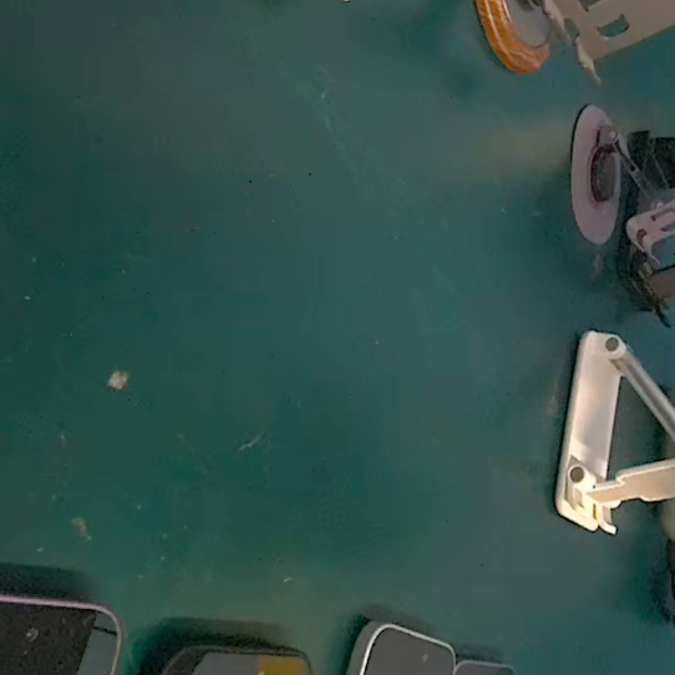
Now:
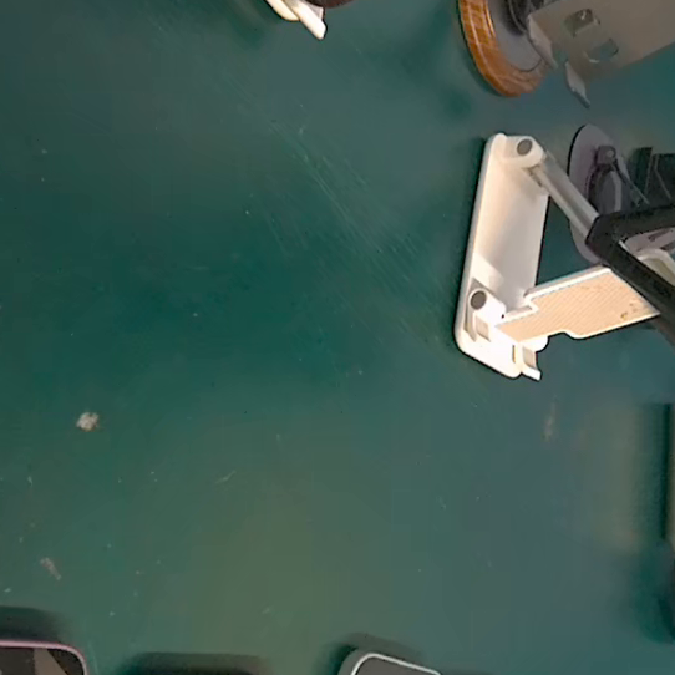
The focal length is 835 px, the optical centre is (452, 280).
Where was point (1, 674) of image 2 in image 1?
[38, 633]
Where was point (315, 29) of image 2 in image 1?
out of view
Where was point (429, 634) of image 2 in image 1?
[439, 607]
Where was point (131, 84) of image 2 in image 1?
[161, 39]
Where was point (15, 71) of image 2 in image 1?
[49, 20]
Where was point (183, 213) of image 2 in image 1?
[211, 174]
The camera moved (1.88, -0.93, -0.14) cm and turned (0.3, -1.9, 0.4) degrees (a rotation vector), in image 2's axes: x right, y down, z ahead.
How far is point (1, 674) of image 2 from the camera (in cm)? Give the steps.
Match in image 1: (38, 633)
Lens distortion: small, but non-square pixels can throw off triangulation
Depth by eye ≈ 21.6 cm
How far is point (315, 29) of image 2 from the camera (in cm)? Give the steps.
Match in image 1: out of view, so can't triangulate
Depth by eye ≈ 32.0 cm
